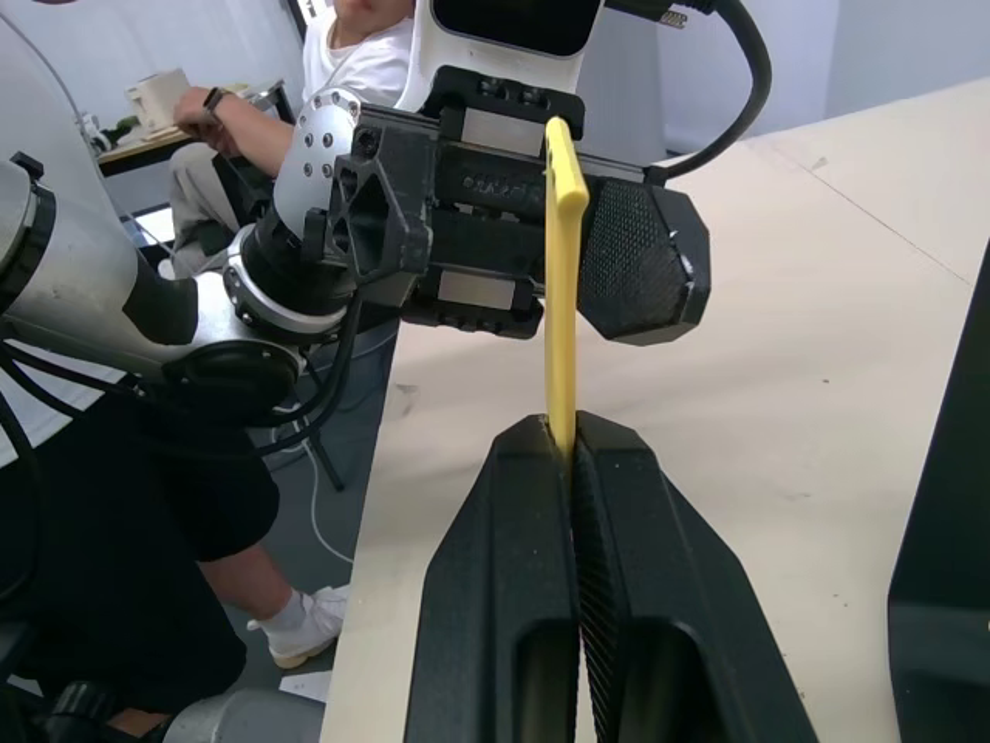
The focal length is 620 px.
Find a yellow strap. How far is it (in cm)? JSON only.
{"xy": [565, 184], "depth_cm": 7.7}
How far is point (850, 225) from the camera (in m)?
0.476
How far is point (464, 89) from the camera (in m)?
0.155
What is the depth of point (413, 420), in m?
0.403
